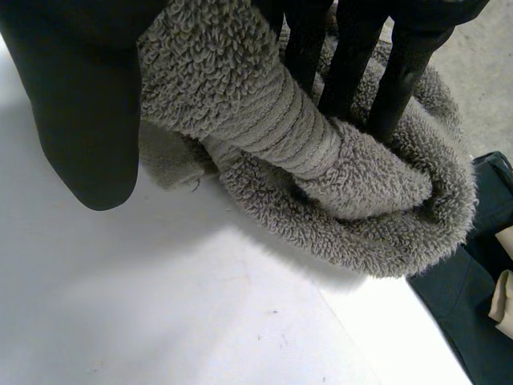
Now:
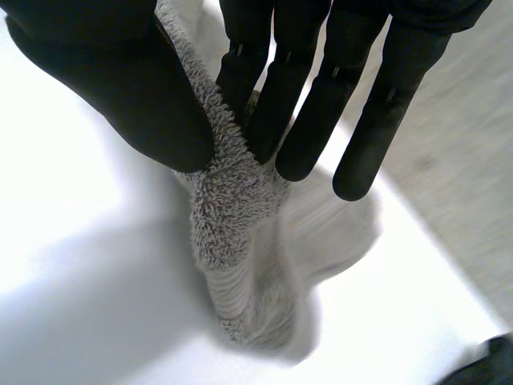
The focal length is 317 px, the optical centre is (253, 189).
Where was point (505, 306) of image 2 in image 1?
[487, 148]
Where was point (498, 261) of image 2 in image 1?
[489, 105]
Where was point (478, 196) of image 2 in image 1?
[484, 34]
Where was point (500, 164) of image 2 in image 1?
out of view
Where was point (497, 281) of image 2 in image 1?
[484, 125]
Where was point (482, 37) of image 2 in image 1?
out of view
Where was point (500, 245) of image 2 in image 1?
[495, 87]
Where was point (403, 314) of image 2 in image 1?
hidden
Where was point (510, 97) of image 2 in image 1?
out of view
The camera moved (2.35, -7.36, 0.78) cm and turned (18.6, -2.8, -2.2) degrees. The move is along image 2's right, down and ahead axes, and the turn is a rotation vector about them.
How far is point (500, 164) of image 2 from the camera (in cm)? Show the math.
In image 1: out of view, so can't triangulate
Depth ≈ 49.6 cm
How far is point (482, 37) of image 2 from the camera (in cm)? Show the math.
In image 1: out of view, so can't triangulate
Depth ≈ 49.2 cm
